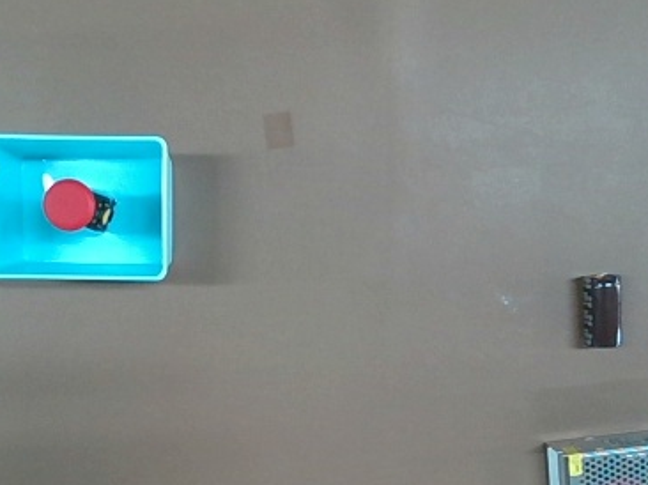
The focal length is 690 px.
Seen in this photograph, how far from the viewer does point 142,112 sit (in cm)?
58.3

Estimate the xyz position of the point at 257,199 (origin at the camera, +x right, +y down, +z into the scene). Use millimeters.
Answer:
(-57, -36, 591)

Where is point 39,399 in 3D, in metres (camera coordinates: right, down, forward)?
(-0.250, 0.137, 0.577)

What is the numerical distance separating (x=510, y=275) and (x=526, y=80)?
0.543 ft

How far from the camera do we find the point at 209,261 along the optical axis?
588mm

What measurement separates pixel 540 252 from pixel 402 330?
13.7cm

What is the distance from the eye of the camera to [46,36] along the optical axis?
57.7 cm

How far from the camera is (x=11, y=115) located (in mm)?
575

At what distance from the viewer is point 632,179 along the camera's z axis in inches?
24.15

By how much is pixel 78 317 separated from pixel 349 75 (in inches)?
12.23

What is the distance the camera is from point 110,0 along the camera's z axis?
22.85 inches

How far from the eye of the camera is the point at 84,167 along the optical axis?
578 mm

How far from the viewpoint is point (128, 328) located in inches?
22.94

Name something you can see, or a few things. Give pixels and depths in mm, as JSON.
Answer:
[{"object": "box", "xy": [146, 215], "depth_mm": 583}, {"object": "button", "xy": [69, 202], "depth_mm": 502}]

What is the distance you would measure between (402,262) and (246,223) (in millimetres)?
138
